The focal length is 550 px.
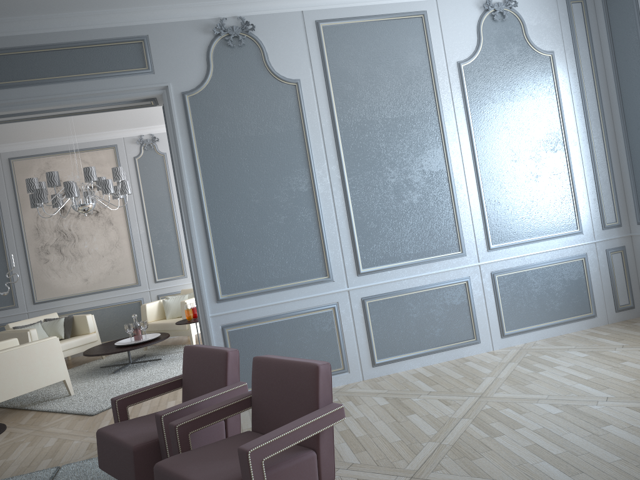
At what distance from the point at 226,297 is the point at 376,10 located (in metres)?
2.32

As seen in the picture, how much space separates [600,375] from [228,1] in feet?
11.0

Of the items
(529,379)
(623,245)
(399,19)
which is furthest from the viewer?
(623,245)

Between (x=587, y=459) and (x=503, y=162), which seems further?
(x=503, y=162)

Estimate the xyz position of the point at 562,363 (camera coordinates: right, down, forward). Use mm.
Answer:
(1576, 866, 3607)

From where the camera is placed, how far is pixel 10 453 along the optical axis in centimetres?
364

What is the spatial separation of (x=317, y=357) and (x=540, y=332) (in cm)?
175

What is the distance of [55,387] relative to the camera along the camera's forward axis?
5.35 meters

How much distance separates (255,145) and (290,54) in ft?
2.28

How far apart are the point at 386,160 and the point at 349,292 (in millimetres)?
995

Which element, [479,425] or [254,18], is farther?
[254,18]

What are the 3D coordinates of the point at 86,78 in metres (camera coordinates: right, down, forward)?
(-1.52, -0.99, 3.62)

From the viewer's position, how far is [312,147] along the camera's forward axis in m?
3.91

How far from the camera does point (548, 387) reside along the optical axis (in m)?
3.21

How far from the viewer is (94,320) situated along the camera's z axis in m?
6.44

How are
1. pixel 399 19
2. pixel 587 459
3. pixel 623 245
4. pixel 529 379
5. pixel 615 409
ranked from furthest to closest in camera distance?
1. pixel 623 245
2. pixel 399 19
3. pixel 529 379
4. pixel 615 409
5. pixel 587 459

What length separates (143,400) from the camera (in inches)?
111

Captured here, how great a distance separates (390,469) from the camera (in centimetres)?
253

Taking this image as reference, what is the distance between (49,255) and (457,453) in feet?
19.6

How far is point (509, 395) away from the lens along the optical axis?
320 cm

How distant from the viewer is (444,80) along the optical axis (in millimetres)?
4128

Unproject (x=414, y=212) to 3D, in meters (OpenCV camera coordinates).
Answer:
(0.69, -0.13, 4.06)

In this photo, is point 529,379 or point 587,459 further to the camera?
point 529,379
